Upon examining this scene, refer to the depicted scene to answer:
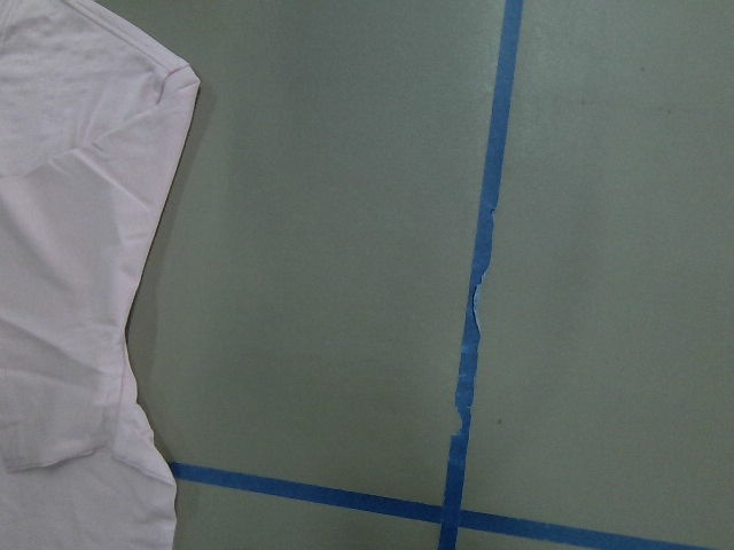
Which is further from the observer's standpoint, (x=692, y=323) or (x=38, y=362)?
(x=38, y=362)

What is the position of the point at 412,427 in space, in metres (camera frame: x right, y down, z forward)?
(0.025, 0.089, 0.303)

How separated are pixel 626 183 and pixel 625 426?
135 millimetres

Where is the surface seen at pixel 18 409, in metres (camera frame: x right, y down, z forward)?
(-0.214, 0.083, 0.323)

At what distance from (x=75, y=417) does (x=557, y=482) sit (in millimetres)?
283

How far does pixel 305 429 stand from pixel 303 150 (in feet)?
0.541

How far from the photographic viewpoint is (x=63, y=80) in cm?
33.5

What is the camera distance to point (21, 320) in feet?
1.077

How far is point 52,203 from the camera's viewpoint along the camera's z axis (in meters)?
0.331

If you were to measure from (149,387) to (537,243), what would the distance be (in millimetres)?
245

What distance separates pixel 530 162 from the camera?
0.997ft

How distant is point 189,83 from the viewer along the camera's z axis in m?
0.323

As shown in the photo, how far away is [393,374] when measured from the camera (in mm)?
306

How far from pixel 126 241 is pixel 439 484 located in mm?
235

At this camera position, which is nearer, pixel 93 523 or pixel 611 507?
pixel 611 507

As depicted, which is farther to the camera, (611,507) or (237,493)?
(237,493)

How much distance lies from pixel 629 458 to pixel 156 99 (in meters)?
0.346

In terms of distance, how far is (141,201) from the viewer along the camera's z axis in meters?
0.323

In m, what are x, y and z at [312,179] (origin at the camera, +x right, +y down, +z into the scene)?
(-0.033, -0.056, 0.317)

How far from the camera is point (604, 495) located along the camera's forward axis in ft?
0.955

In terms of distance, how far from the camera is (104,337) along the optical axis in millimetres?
319
